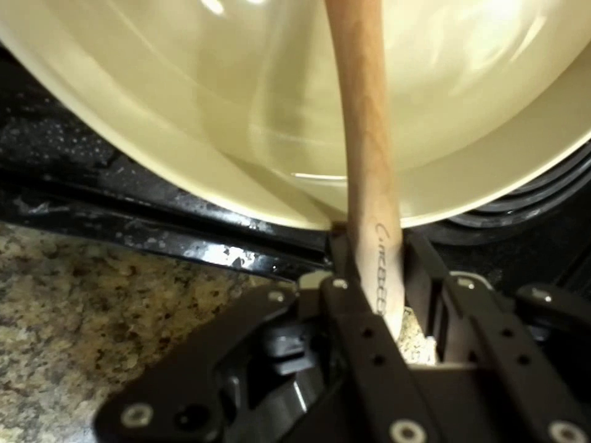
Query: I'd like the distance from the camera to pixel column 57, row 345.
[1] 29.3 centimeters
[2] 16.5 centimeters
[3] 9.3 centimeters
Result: [1]
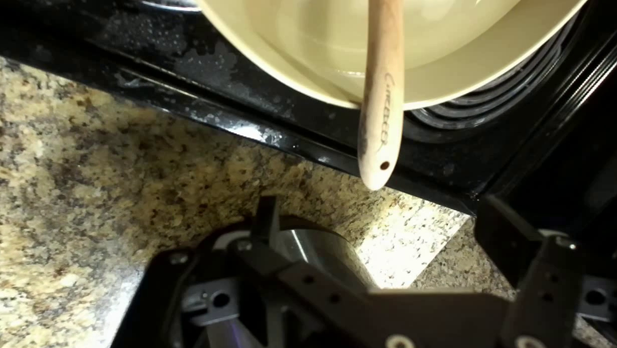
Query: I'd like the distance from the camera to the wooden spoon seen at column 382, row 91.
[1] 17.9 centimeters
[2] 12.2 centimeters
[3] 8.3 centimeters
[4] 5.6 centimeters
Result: [1]
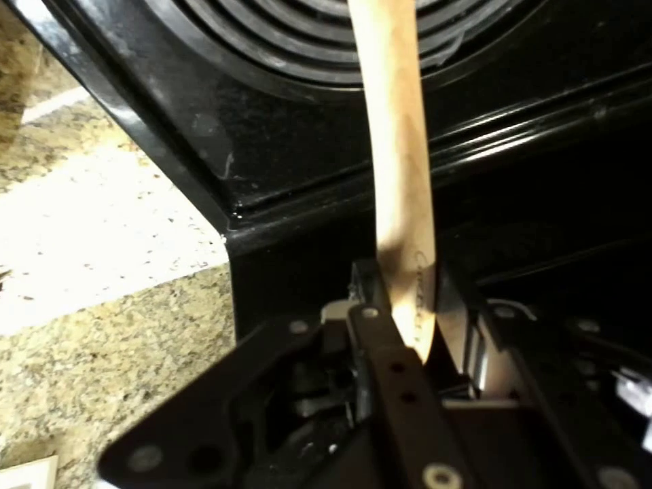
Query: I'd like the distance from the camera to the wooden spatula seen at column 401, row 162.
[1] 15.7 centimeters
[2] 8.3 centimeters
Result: [1]
